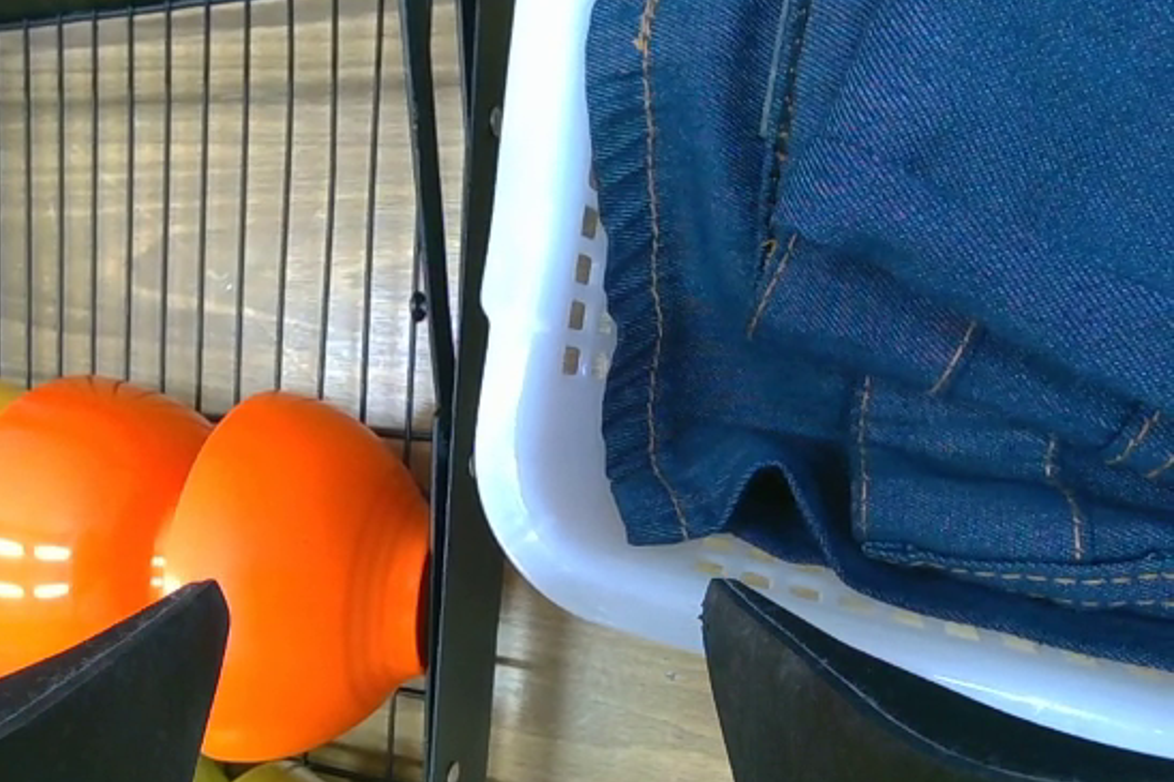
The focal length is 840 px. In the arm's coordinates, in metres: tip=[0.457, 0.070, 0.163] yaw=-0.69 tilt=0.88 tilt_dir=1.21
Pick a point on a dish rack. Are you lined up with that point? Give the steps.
Dish rack: at (172, 185)
Spot straight below the gripper: (530, 571)
Error right in the picture ≈ -0.181 m
Error up in the picture ≈ 0.132 m
Picture right, in the arm's axes = (cos(yaw), sin(yaw)) = (cos(-0.69), sin(-0.69)) = (0.771, -0.637)
Picture up, in the arm's axes = (-sin(yaw), cos(yaw)) = (0.637, 0.771)
Move = error right × picture right + error up × picture up = -0.181 × (0.771, -0.637) + 0.132 × (0.637, 0.771) = (-0.055, 0.217) m
New position = tip + move = (0.457, 0.070) + (-0.055, 0.217) = (0.402, 0.287) m
Length of the move = √((-0.055)² + 0.217²) = 0.224 m
Lined up (within 0.02 m)? 0.224 ≥ 0.02, so no
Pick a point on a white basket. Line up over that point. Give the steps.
White basket: at (538, 448)
Spot straight below the gripper: (530, 571)
Error right in the picture ≈ 0.000 m
Error up in the picture ≈ 0.026 m
Picture right, in the arm's axes = (cos(yaw), sin(yaw)) = (cos(-0.69), sin(-0.69)) = (0.771, -0.637)
Picture up, in the arm's axes = (-sin(yaw), cos(yaw)) = (0.637, 0.771)
Move = error right × picture right + error up × picture up = 0.000 × (0.771, -0.637) + 0.026 × (0.637, 0.771) = (0.017, 0.020) m
New position = tip + move = (0.457, 0.070) + (0.017, 0.020) = (0.474, 0.090) m
Length of the move = √(0.017² + 0.020²) = 0.026 m
Lined up before moving (within 0.02 m)? 0.026 ≥ 0.02, so no
